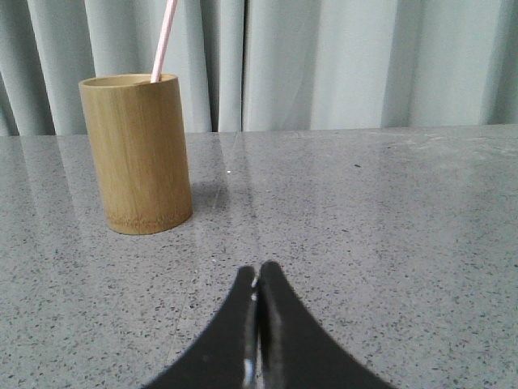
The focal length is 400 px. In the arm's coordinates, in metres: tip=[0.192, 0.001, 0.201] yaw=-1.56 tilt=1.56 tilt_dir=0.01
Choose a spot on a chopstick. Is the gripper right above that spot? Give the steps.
Chopstick: at (163, 41)
Spot straight below the gripper: below the image
Error right in the image: about -0.084 m
Error up in the image: about 0.293 m
Image right, in the arm's axes = (cos(yaw), sin(yaw)) = (cos(-1.56), sin(-1.56)) = (0.011, -1.000)
Image up, in the arm's axes = (-sin(yaw), cos(yaw)) = (1.000, 0.011)
Move = error right * image right + error up * image up = -0.084 * (0.011, -1.000) + 0.293 * (1.000, 0.011) = (0.292, 0.087) m
Target = tip + move = (0.192, 0.001) + (0.292, 0.087) = (0.484, 0.088) m
Distance to move = sqrt(0.292^2 + 0.087^2) = 0.305 m
Lined up (within 0.02 m)? 0.305 >= 0.02, so no
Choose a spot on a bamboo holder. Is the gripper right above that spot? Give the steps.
Bamboo holder: at (138, 155)
Spot straight below the gripper: below the image
Error right in the image: about -0.100 m
Error up in the image: about 0.210 m
Image right, in the arm's axes = (cos(yaw), sin(yaw)) = (cos(-1.56), sin(-1.56)) = (0.011, -1.000)
Image up, in the arm's axes = (-sin(yaw), cos(yaw)) = (1.000, 0.011)
Move = error right * image right + error up * image up = -0.100 * (0.011, -1.000) + 0.210 * (1.000, 0.011) = (0.209, 0.102) m
Target = tip + move = (0.192, 0.001) + (0.209, 0.102) = (0.401, 0.103) m
Distance to move = sqrt(0.209^2 + 0.102^2) = 0.233 m
Lined up (within 0.02 m)? 0.233 >= 0.02, so no
